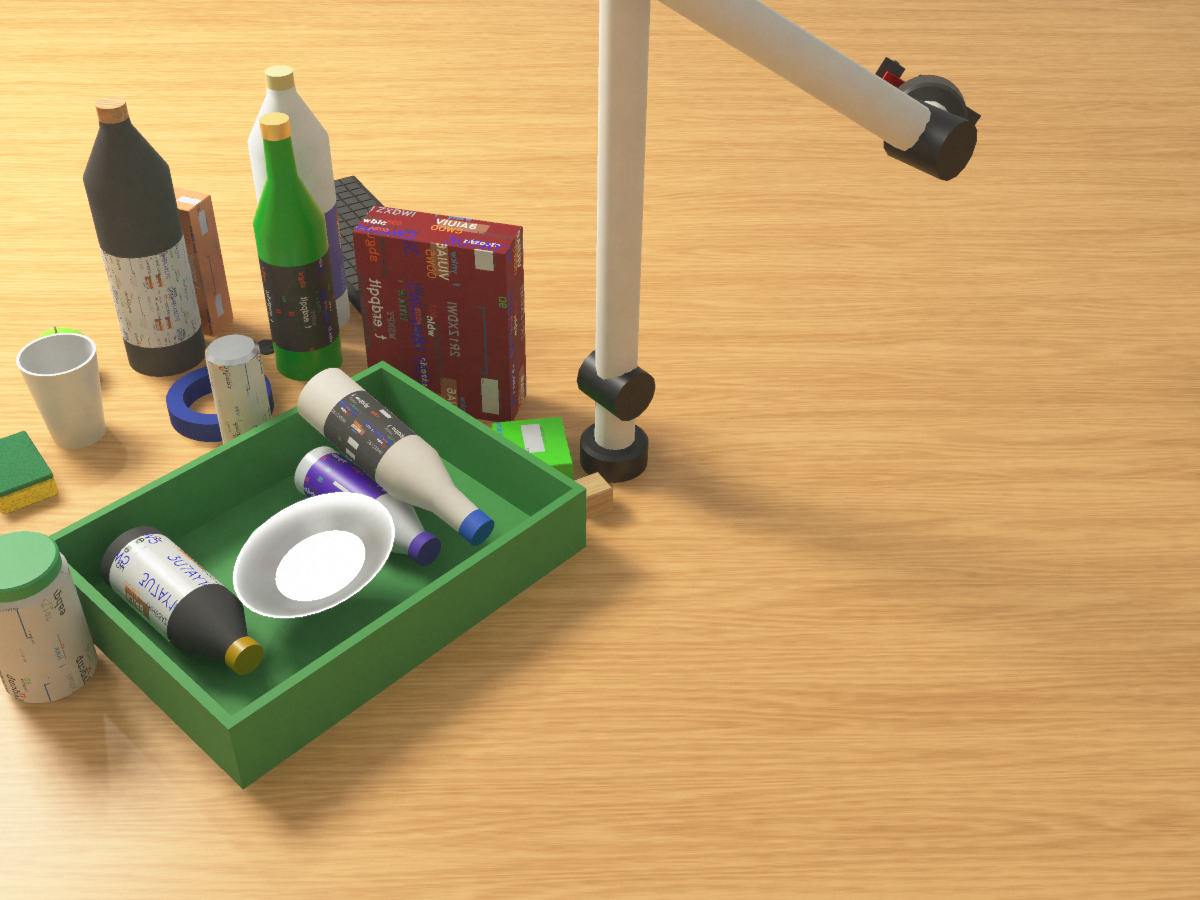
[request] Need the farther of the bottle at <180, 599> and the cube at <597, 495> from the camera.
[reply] cube
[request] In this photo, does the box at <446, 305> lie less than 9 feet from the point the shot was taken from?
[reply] yes
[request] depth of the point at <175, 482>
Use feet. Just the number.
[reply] 4.1
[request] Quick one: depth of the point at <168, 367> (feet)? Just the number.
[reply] 4.9
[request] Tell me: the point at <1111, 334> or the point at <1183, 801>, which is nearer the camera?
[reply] point at <1183, 801>
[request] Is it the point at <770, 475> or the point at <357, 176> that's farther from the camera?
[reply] point at <357, 176>
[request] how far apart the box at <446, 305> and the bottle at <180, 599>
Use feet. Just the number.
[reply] 1.4
